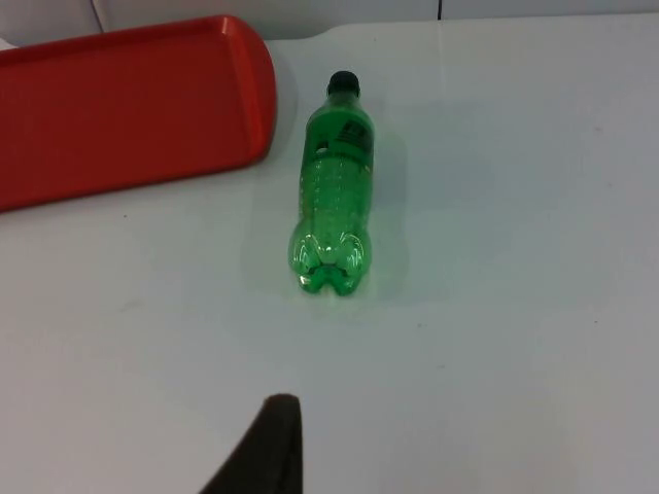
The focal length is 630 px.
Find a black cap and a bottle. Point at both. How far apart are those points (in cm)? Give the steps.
Black cap: at (344, 81), depth ~ 59.4 cm
Bottle: at (331, 242), depth ~ 45.4 cm
Difference in the image plane ~ 15.7 cm
Depth difference = 59.4 - 45.4 = 14.0 cm
Straight-line distance = sqrt(difference in the image plane**2 + depth difference**2) = sqrt(15.7**2 + 14.0**2) = 21.0 cm
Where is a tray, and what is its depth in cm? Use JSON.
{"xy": [157, 103], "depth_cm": 65.2}
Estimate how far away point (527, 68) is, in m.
0.661
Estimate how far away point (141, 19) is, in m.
0.740
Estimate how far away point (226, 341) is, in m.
0.464
